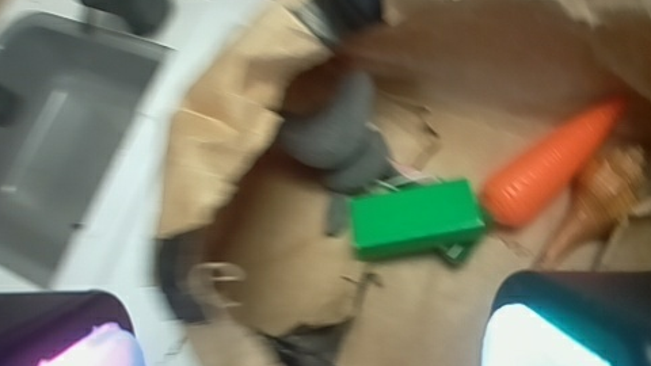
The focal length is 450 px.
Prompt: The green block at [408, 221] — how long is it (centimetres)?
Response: Approximately 6.0 cm

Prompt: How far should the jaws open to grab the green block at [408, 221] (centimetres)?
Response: Approximately 3.1 cm

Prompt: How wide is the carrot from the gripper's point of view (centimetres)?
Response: Approximately 2.3 cm

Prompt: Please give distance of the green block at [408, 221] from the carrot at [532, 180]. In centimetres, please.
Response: Approximately 6.4 cm

